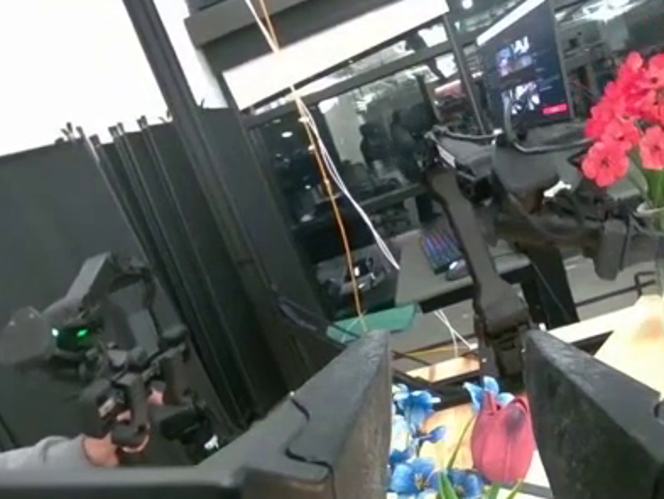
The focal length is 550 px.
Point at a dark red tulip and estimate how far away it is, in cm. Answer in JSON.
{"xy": [502, 438], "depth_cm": 29.9}
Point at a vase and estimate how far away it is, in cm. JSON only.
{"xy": [661, 219], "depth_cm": 57.6}
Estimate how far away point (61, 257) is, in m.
2.326
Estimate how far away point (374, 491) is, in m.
0.085
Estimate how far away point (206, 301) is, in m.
2.937
